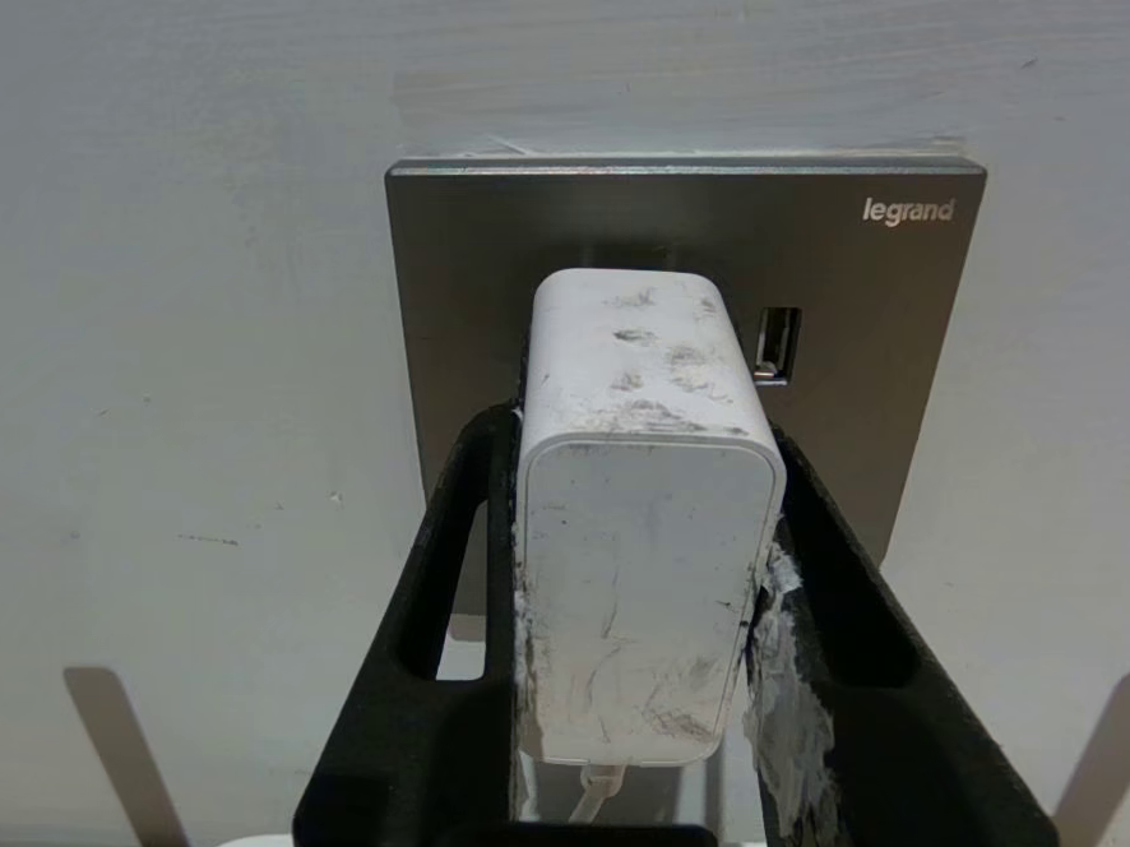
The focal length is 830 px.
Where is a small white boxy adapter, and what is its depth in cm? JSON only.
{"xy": [648, 473], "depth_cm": 9.3}
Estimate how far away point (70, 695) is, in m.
0.19
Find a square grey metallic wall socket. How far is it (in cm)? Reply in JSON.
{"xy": [824, 237], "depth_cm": 11.8}
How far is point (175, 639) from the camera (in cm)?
18.0
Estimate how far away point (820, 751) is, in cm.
7.7
